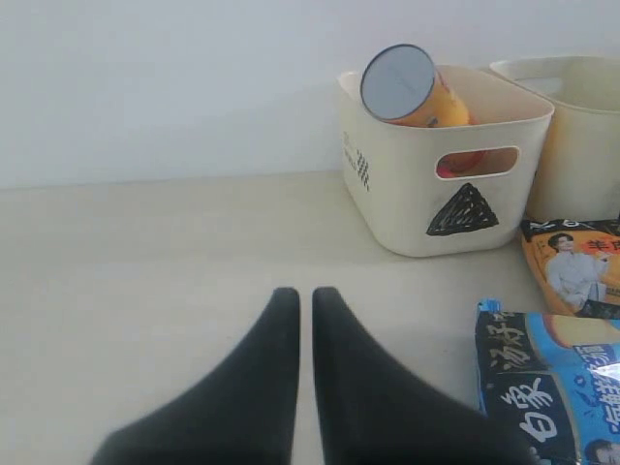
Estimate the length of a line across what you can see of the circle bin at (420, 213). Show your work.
Real size ≈ 22.1 cm
Opposite edges: (343, 166), (539, 154)
Size in pixels = √((539 − 343)² + (166 − 154)²) = 196 px
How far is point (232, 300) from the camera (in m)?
0.431
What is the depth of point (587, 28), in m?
0.594
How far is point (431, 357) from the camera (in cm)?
36.4
